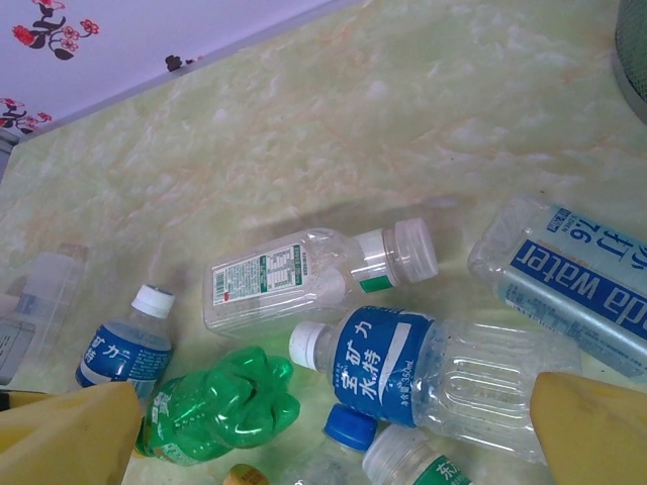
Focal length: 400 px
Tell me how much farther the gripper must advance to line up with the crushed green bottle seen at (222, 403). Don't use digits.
eleven centimetres
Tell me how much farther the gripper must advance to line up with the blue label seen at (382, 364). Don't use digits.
nine centimetres
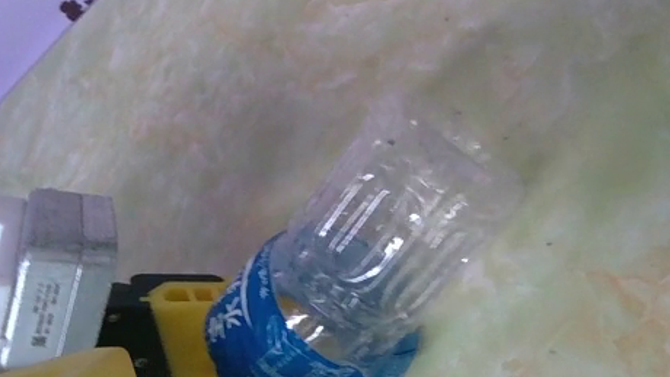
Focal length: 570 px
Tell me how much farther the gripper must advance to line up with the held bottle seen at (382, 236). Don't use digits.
ten centimetres
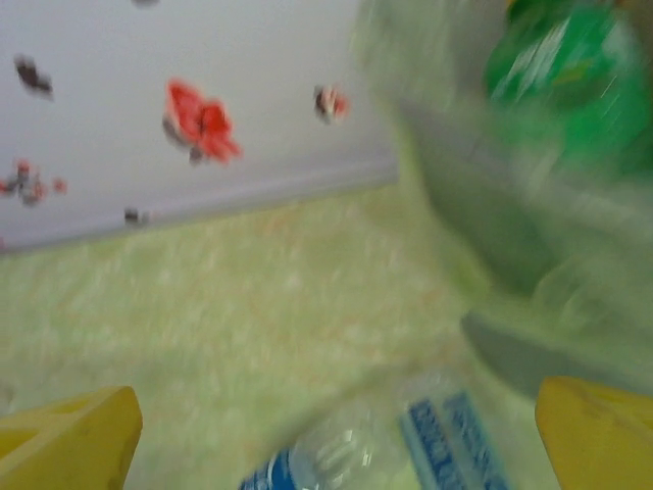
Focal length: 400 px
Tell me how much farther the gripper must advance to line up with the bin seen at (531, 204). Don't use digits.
three centimetres
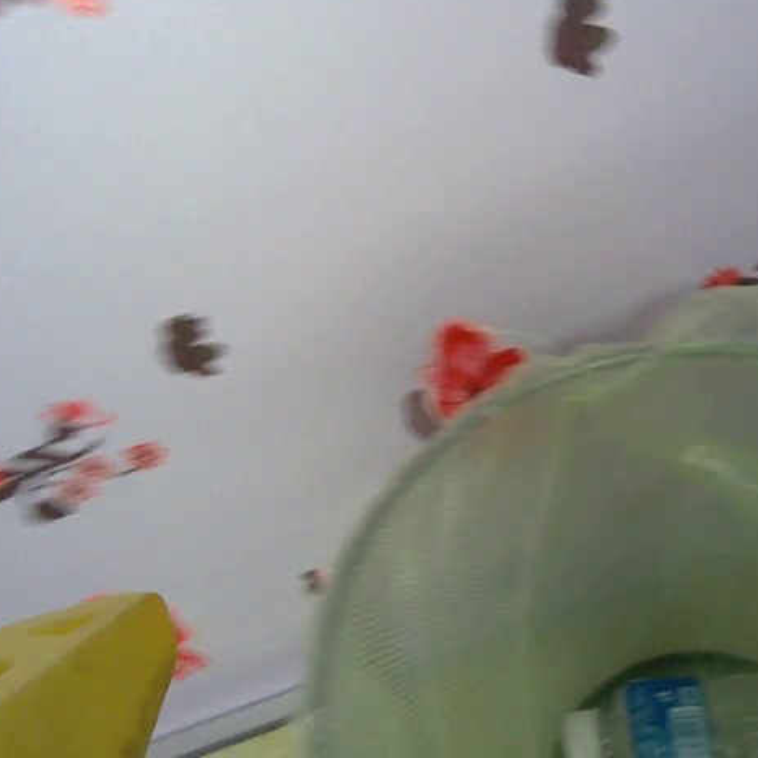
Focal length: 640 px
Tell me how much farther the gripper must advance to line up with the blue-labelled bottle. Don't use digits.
twenty-one centimetres
